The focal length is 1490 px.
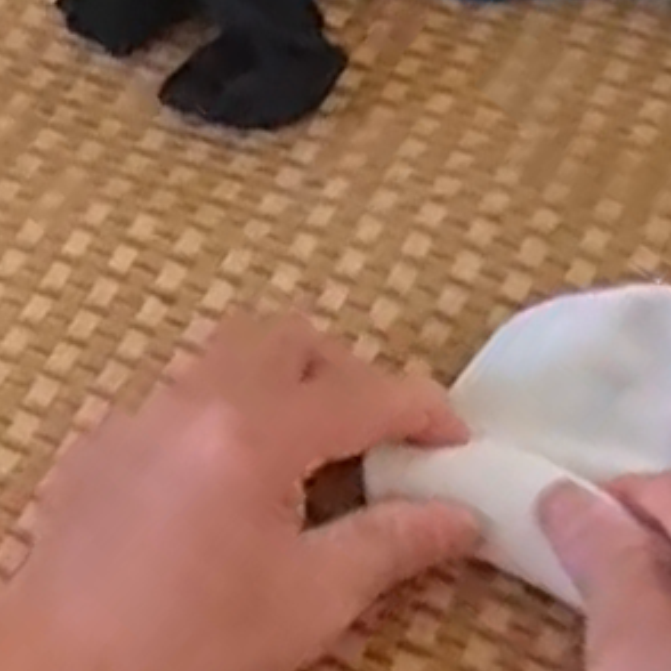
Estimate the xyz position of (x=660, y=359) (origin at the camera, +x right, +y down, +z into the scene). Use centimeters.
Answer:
(10.4, 0.8, 49.6)

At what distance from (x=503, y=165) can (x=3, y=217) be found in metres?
0.18

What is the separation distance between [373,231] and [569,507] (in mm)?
128

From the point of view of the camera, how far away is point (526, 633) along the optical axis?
0.46 metres

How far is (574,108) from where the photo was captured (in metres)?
0.57

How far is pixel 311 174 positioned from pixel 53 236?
0.10 m

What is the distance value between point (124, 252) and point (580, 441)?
169 millimetres

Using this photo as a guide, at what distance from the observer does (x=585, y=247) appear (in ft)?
1.73

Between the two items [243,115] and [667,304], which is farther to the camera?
[243,115]

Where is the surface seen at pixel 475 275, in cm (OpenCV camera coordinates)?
(4.8, -2.1, 52.1)

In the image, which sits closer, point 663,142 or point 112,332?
point 112,332

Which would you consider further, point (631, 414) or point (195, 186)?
point (195, 186)

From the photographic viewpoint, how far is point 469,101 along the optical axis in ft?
1.87

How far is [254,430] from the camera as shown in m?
0.41

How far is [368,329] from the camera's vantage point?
51.2 cm

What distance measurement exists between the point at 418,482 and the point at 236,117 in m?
0.17

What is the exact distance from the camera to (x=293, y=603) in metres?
0.41

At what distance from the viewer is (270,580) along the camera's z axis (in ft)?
1.32

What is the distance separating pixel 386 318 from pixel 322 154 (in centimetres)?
7.4

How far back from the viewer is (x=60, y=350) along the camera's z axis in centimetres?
50.4

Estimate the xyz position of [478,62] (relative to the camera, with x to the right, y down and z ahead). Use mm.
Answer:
(55, -106, 588)
